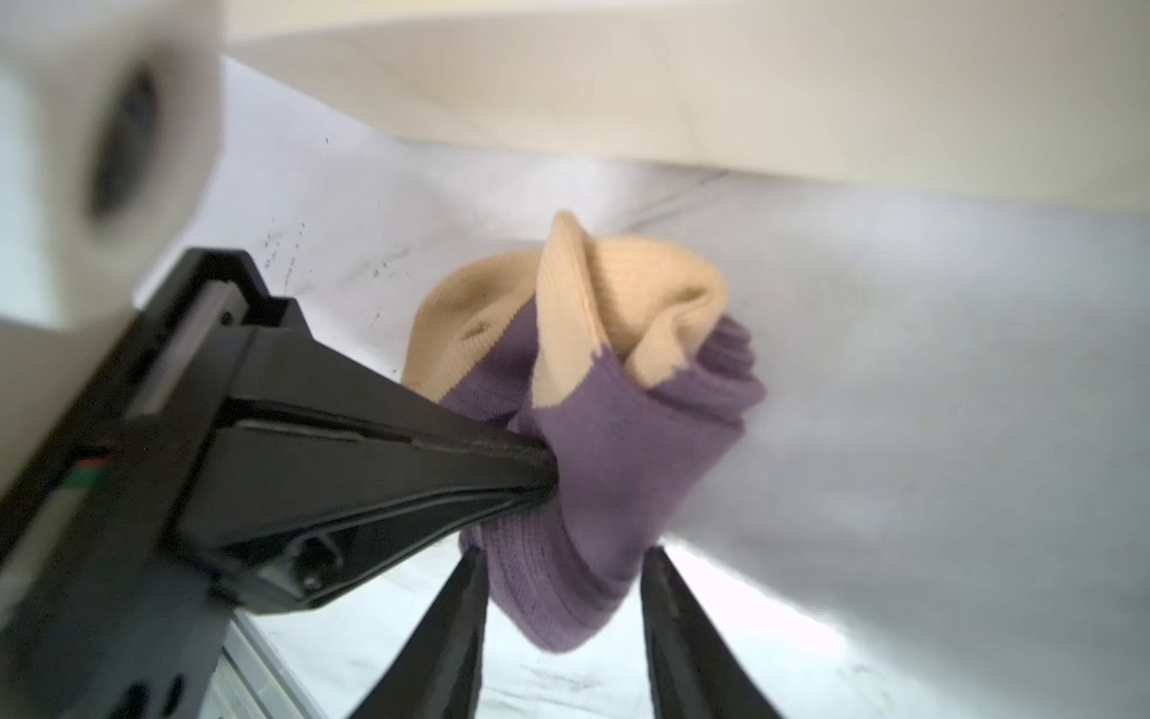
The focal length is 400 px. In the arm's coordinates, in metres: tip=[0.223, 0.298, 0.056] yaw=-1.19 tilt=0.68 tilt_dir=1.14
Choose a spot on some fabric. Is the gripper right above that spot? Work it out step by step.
Fabric: at (581, 343)
Where the gripper would land: (577, 551)
Gap right in the picture ≈ 0.009 m
Gap up in the picture ≈ 0.050 m
Picture right, in the arm's axes = (cos(yaw), sin(yaw)) = (cos(-1.19), sin(-1.19)) = (0.372, -0.928)
Picture up, in the arm's axes = (-sin(yaw), cos(yaw)) = (0.928, 0.372)
Move = gap right · picture right + gap up · picture up = 0.009 · (0.372, -0.928) + 0.050 · (0.928, 0.372) = (0.050, 0.010) m
Goal = tip + move = (0.223, 0.298) + (0.050, 0.010) = (0.273, 0.308) m
Length of the move = √(0.050² + 0.010²) = 0.051 m
Lined up (within 0.02 m)? 0.051 ≥ 0.02, so no
